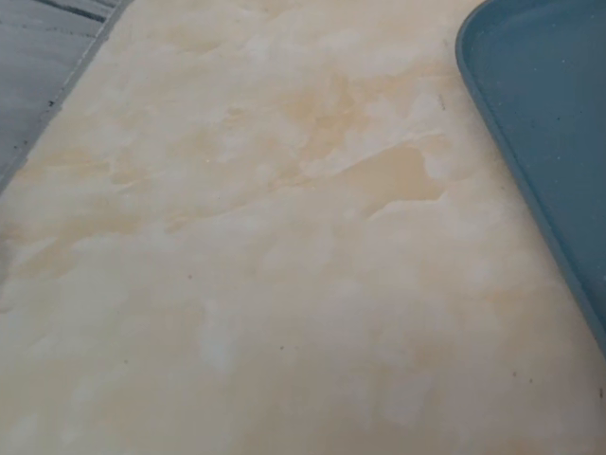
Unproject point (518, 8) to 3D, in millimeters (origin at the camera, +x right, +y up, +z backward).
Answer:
(91, 88, -253)

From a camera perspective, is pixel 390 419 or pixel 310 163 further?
pixel 310 163

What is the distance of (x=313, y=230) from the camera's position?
0.233 m

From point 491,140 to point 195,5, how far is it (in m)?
0.169

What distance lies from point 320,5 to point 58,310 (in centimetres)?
15.6

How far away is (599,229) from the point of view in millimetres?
194

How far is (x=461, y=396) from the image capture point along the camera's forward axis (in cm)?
18.7

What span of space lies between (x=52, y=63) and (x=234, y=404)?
247 mm

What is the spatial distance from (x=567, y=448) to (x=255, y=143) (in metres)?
0.156

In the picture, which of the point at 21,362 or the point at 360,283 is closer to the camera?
the point at 360,283

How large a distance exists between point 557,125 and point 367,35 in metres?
0.098

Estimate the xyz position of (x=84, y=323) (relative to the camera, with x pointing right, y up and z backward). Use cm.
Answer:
(-6.6, -2.7, -24.2)

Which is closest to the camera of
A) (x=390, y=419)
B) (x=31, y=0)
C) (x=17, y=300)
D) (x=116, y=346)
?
(x=390, y=419)

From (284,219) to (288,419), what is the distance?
0.067m

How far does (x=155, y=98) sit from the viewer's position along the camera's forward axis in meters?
0.295

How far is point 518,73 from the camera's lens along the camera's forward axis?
0.240 meters

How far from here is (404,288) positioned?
21.0cm

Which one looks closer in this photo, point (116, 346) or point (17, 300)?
point (116, 346)

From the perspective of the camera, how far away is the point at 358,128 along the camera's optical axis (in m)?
0.252

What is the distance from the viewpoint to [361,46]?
276 millimetres

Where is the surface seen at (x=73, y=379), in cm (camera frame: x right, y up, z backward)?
(-6.5, -4.2, -23.2)

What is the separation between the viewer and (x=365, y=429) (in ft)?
0.629

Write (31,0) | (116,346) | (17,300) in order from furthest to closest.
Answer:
(31,0), (17,300), (116,346)
